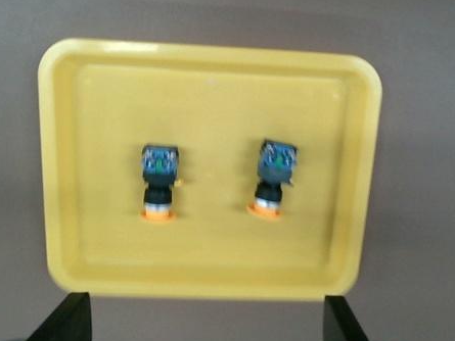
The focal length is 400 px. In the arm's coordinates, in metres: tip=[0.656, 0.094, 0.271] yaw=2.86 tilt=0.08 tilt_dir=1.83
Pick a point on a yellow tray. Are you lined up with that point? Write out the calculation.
Yellow tray: pixel (205, 282)
Where the gripper would land: (215, 169)
Error right in the picture ≈ -0.013 m
Error up in the picture ≈ -0.124 m
Picture right, in the arm's axes = (cos(yaw), sin(yaw)) = (cos(2.86), sin(2.86)) = (-0.961, 0.278)
Picture up, in the arm's axes = (-sin(yaw), cos(yaw)) = (-0.278, -0.961)
Move = error right × picture right + error up × picture up = -0.013 × (-0.961, 0.278) + (-0.124) × (-0.278, -0.961) = (0.047, 0.116) m
Target = tip + move = (0.656, 0.094) + (0.047, 0.116) = (0.703, 0.210) m
Length of the move = √(0.047² + 0.116²) = 0.125 m
Lined up (within 0.02 m)? 0.125 ≥ 0.02, so no
